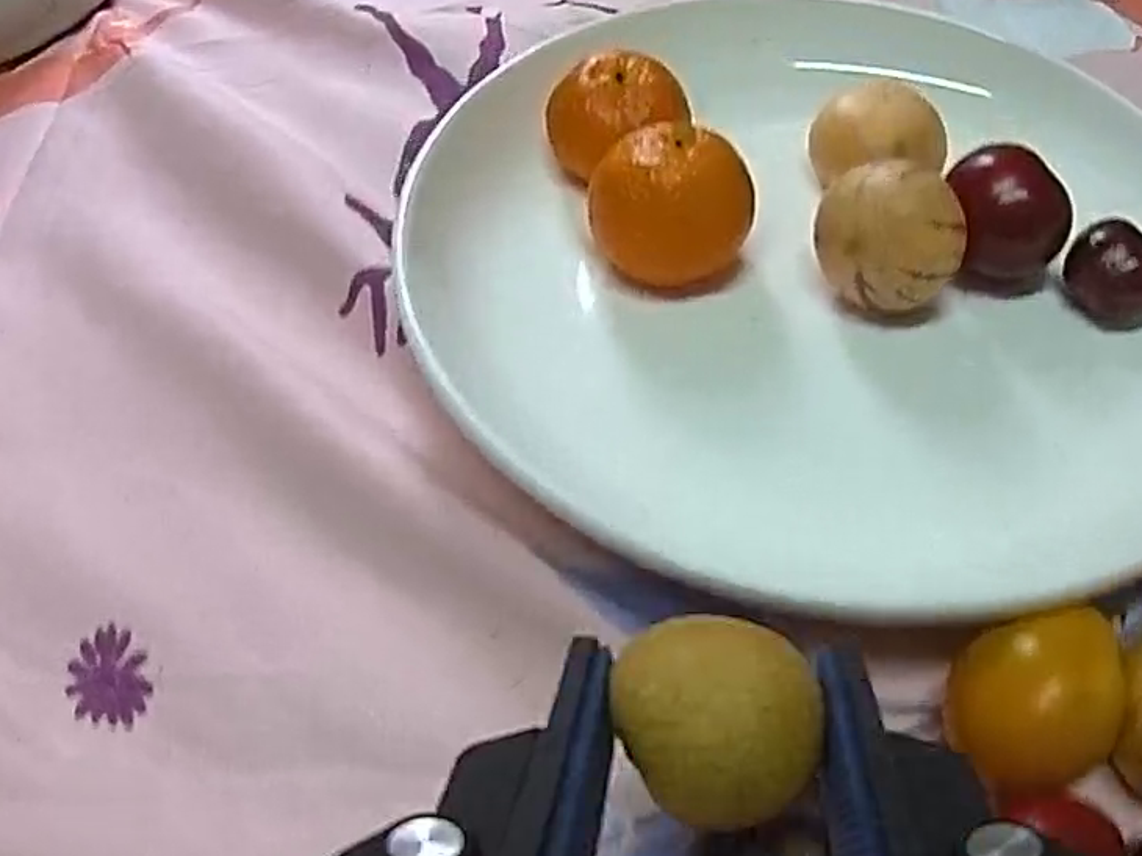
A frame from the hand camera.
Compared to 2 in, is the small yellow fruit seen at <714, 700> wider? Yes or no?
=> No.
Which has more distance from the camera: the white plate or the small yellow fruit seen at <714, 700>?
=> That would be the white plate.
